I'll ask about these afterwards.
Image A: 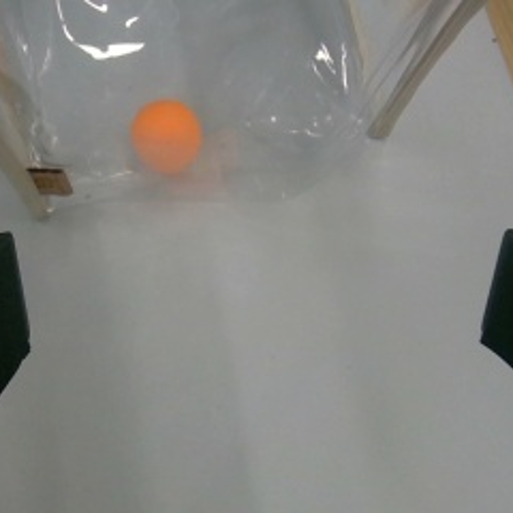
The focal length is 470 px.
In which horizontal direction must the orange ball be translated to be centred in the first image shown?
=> right
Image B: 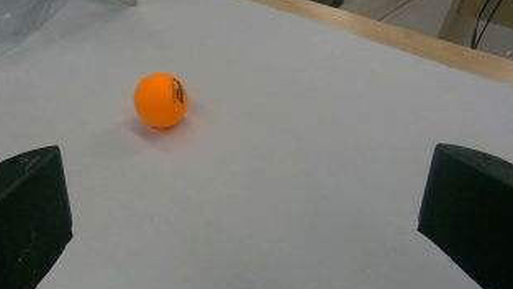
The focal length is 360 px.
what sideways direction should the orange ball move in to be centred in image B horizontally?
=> right
